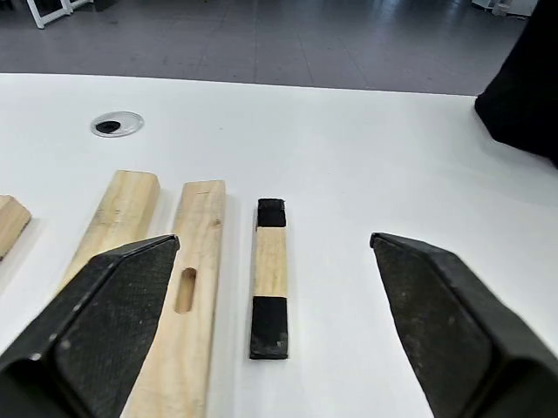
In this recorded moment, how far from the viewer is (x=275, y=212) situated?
227 millimetres

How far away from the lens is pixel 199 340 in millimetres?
148

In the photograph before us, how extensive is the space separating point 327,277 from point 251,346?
0.08m

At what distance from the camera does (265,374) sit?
160 mm

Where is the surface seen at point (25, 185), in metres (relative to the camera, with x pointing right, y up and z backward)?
(-0.231, 0.037, -0.242)

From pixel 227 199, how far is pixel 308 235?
0.08 meters

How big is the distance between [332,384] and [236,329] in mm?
68

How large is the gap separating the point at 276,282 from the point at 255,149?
177mm

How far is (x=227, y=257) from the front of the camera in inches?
8.26

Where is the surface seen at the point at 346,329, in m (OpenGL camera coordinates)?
(0.048, -0.071, -0.181)

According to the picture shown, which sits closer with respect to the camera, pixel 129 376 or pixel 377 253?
pixel 129 376

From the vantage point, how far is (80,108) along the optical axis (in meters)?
0.33

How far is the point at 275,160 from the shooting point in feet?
0.96

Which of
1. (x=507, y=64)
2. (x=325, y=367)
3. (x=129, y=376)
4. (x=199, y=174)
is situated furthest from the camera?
(x=507, y=64)

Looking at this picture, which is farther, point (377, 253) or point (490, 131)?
point (490, 131)

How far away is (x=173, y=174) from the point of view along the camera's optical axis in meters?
0.27

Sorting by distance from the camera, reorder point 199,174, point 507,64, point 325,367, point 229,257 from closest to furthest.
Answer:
point 325,367, point 229,257, point 199,174, point 507,64

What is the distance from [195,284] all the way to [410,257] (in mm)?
135

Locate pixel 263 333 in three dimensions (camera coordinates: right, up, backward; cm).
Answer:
(-0.8, -6.6, -16.1)

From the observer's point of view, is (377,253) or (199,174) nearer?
(377,253)

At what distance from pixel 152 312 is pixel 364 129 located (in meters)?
0.35

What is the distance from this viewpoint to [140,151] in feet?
0.94

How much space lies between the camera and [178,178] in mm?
263
